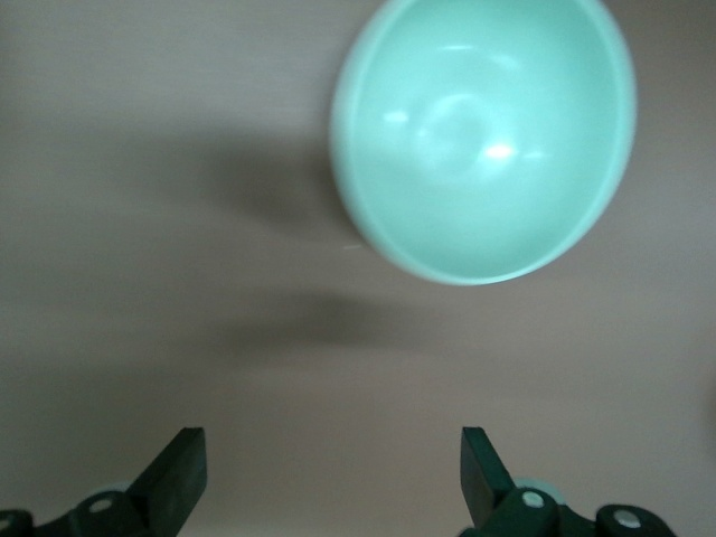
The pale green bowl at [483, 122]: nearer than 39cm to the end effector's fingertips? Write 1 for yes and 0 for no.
1

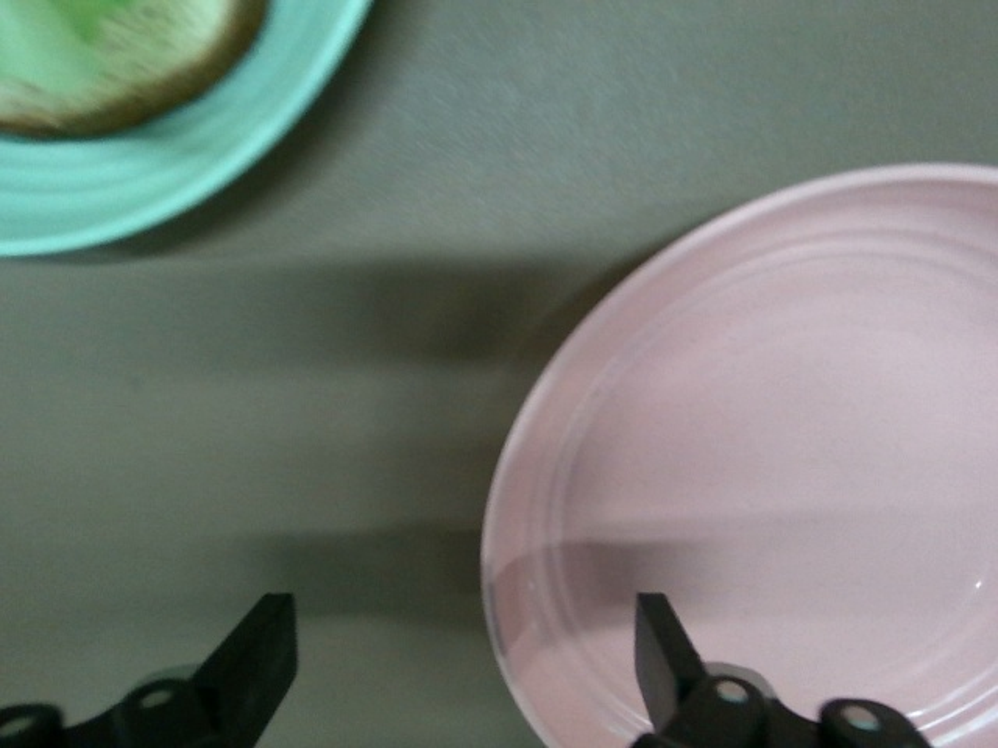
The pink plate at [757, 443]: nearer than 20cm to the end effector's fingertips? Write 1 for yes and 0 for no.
1

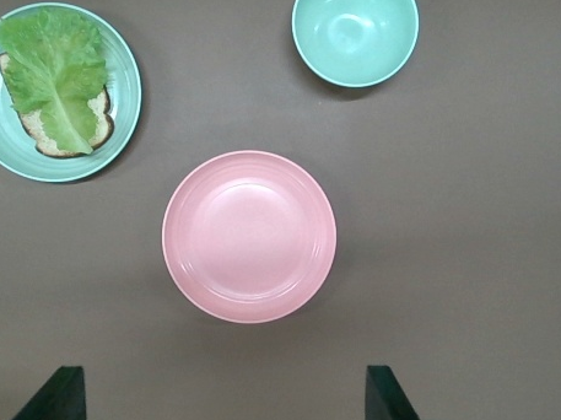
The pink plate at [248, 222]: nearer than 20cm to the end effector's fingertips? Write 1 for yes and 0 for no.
0

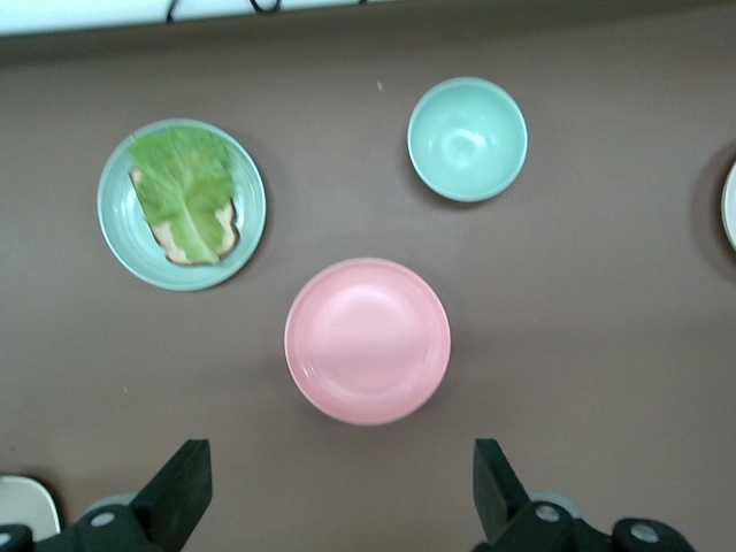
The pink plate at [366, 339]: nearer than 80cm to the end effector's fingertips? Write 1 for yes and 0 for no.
1

